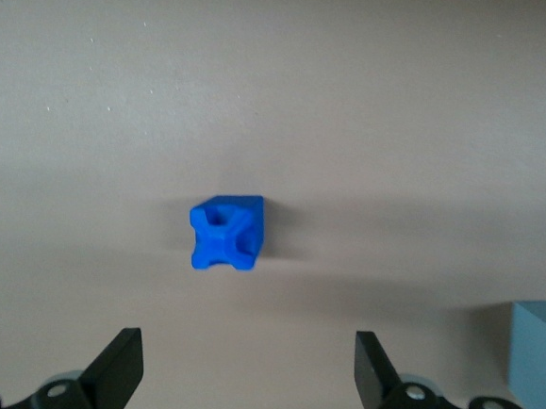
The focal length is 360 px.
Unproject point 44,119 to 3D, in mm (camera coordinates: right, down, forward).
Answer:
(-211, -79, 336)

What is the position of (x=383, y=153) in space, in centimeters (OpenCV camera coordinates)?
(9.8, -4.6, 32.2)

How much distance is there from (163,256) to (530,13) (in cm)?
38.6

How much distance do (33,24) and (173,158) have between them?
17.1 cm

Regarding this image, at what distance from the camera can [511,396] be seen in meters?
0.344

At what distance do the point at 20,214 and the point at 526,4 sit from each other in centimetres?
49.1

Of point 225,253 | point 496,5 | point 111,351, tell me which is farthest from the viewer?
point 496,5

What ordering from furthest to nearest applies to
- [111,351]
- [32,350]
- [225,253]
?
1. [32,350]
2. [225,253]
3. [111,351]

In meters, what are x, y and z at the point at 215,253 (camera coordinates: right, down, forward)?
(-0.040, 0.034, 0.256)

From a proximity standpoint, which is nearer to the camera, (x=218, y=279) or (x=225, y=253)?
(x=225, y=253)

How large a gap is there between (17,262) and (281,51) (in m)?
0.324

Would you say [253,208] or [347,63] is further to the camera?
[347,63]

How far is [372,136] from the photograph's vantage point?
1.053 feet

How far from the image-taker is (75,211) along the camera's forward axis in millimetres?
346

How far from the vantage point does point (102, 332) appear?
362 millimetres

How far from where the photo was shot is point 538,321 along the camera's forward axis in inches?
11.72

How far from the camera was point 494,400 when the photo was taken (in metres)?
0.094

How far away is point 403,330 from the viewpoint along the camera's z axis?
0.343 meters

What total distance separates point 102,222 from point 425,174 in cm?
30.3

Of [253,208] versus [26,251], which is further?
[26,251]

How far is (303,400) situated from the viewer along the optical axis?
1.178 ft

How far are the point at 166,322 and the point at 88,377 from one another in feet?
0.870

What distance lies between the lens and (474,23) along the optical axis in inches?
11.92
